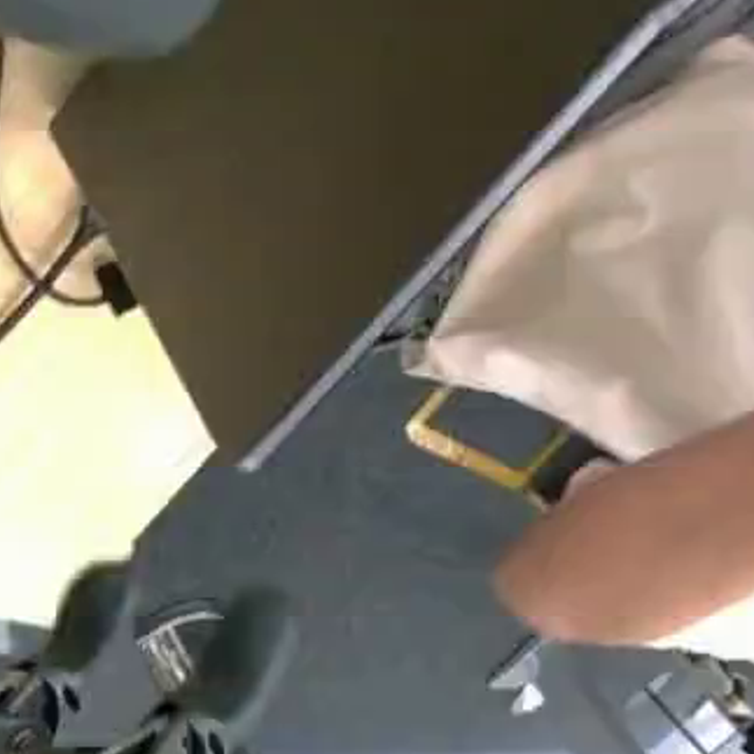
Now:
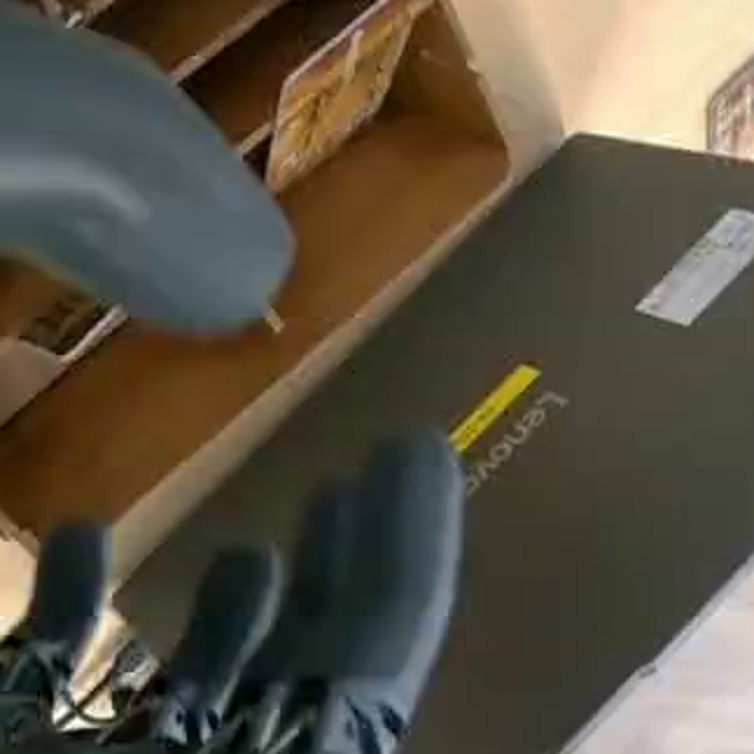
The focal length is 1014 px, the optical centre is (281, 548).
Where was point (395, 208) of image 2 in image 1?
out of view
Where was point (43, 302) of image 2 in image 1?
out of view
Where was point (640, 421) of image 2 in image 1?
out of view
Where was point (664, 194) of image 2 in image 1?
out of view
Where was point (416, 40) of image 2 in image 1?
out of view
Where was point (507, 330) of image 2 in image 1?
out of view
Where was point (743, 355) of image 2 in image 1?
out of view
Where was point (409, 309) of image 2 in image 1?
out of view
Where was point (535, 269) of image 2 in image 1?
out of view
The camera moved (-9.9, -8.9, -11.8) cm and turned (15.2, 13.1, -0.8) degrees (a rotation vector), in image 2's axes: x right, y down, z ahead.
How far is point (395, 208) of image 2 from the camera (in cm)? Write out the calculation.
Same point in image 1: out of view, so can't triangulate
Estimated depth ≈ 32.5 cm
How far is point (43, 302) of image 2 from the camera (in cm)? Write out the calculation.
Same point in image 1: out of view, so can't triangulate
Estimated depth ≈ 27.2 cm
